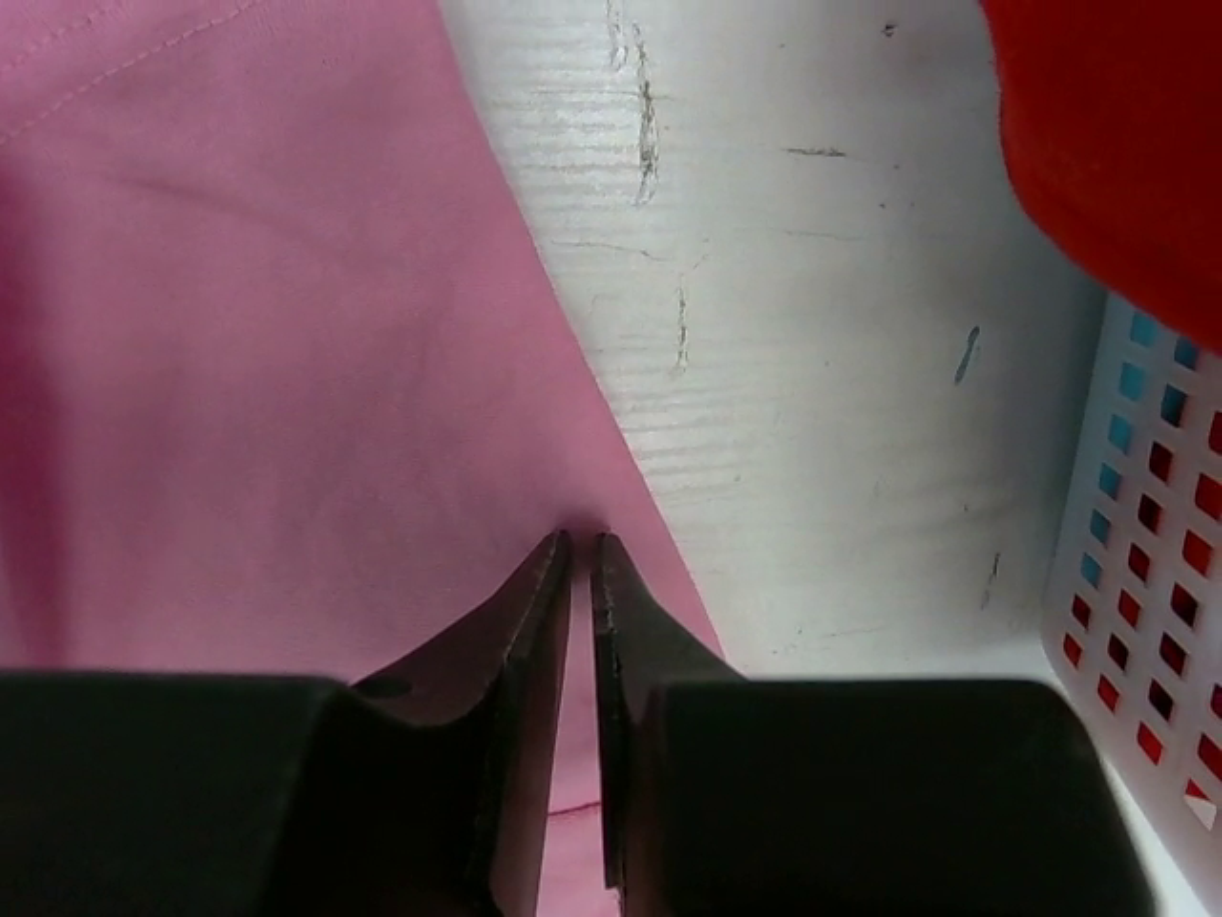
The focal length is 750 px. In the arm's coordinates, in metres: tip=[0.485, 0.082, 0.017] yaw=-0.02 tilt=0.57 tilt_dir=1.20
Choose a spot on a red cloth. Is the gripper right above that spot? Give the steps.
Red cloth: at (1110, 85)
Going straight down, the gripper lands at: (579, 553)
Gap right in the image ≈ 0.045 m
Gap up in the image ≈ 0.078 m
Image right, in the arm's axes = (cos(yaw), sin(yaw)) = (cos(-0.02), sin(-0.02)) = (1.000, -0.020)
Image up, in the arm's axes = (-sin(yaw), cos(yaw)) = (0.020, 1.000)
Move = gap right × image right + gap up × image up = 0.045 × (1.000, -0.020) + 0.078 × (0.020, 1.000) = (0.047, 0.077) m
Goal = tip + move = (0.485, 0.082) + (0.047, 0.077) = (0.532, 0.159) m
Distance to move = √(0.047² + 0.077²) = 0.090 m
Lined up (within 0.02 m)? 0.090 ≥ 0.02, so no
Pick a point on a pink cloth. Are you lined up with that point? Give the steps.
Pink cloth: at (302, 405)
Going straight down, the gripper lands at: (579, 553)
Gap right in the image ≈ -0.049 m
Gap up in the image ≈ 0.032 m
Image right, in the arm's axes = (cos(yaw), sin(yaw)) = (cos(-0.02), sin(-0.02)) = (1.000, -0.020)
Image up, in the arm's axes = (-sin(yaw), cos(yaw)) = (0.020, 1.000)
Move = gap right × image right + gap up × image up = -0.049 × (1.000, -0.020) + 0.032 × (0.020, 1.000) = (-0.048, 0.033) m
Goal = tip + move = (0.485, 0.082) + (-0.048, 0.033) = (0.437, 0.115) m
Distance to move = √((-0.048)² + 0.033²) = 0.058 m
Lined up (within 0.02 m)? 0.058 ≥ 0.02, so no
